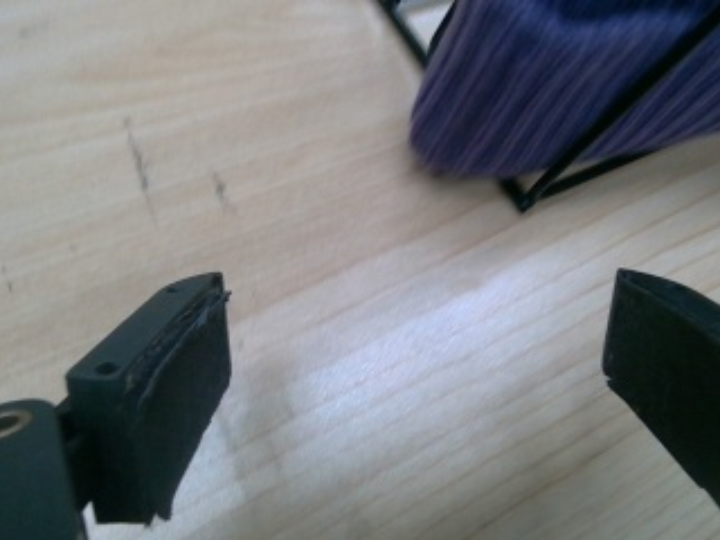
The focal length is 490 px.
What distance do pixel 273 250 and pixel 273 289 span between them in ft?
0.040

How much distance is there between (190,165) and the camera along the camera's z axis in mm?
159

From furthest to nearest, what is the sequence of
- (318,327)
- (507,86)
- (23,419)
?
(318,327), (507,86), (23,419)

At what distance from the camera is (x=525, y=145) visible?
0.444 ft

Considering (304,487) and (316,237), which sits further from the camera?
(316,237)

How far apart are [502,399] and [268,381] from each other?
0.064 meters

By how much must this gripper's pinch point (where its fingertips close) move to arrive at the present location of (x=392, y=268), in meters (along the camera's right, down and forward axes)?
(-0.002, -0.008, 0.032)

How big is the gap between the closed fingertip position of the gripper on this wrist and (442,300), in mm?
32

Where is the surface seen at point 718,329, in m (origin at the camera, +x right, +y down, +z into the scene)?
(0.054, 0.009, 0.072)

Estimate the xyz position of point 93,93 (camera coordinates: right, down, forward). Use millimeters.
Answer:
(-92, -61, 169)

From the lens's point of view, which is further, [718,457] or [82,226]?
[82,226]

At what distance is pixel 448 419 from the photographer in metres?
0.130

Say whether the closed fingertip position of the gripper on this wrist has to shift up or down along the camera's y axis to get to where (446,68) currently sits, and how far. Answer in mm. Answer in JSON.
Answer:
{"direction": "up", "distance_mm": 59}

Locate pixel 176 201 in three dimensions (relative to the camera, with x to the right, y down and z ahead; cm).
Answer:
(-5.7, -2.2, 15.4)

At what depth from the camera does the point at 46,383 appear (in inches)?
5.22

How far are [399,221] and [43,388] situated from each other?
0.361 ft

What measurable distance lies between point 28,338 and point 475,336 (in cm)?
12.6

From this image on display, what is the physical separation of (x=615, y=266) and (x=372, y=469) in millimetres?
93

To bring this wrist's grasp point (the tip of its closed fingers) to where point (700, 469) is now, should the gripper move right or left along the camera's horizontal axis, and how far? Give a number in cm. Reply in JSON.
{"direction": "right", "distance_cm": 4.2}

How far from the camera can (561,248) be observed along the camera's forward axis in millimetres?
149

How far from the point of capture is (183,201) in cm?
15.4

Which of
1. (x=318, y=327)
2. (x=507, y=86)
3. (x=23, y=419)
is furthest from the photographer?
(x=318, y=327)

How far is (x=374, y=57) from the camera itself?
0.577 feet

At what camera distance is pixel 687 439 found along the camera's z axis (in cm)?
7.7

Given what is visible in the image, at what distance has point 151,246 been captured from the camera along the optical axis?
14.8cm

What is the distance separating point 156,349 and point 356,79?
0.131 m
